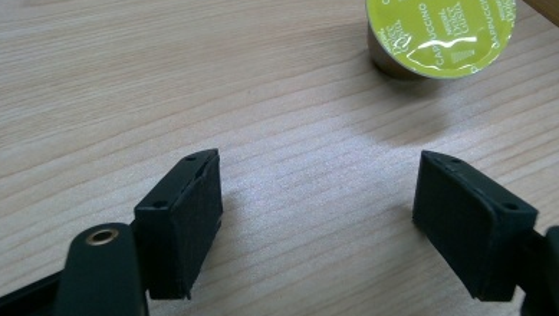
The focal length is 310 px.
**Give the depth of the lime-green capsule located at (439,25) relative to the camera. (Unit: mm) Reply in plain English.**
The lime-green capsule located at (439,25) has a depth from the camera of 106 mm.

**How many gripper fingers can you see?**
There are two gripper fingers in view.

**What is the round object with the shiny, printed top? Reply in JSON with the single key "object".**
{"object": "cappuccino capsule"}

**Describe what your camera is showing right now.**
Two black gripper fingers are held open over a light wood-grain surface, with a green-topped cappuccino capsule near the upper right.

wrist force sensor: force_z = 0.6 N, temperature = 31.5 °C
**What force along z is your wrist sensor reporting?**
The wrist sensor reports a z force of 0.6 N.

**How far is point (114,2) from where the picture was taken (mm)? Reply in plain English.**
Along the camera's viewing axis, point (114,2) is 167 mm out.

**Does the gap between the lens and point (372,233) exceed 200 mm?**
nope

